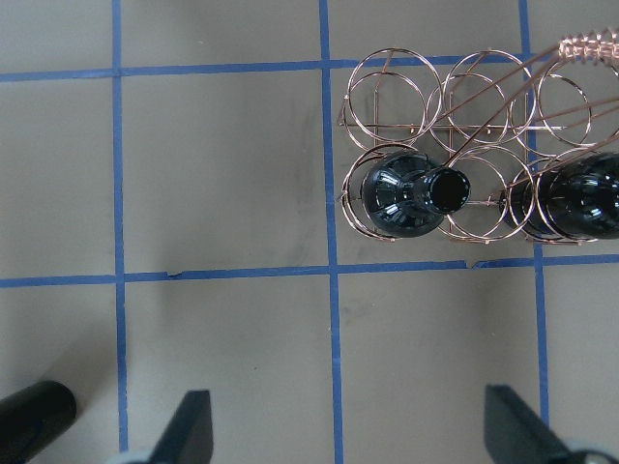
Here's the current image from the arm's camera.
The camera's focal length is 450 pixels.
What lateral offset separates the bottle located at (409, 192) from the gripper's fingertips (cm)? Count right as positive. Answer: 5.7
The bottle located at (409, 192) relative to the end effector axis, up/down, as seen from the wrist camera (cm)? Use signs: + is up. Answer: 6.7
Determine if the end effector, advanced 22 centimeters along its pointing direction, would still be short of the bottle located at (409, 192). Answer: nope
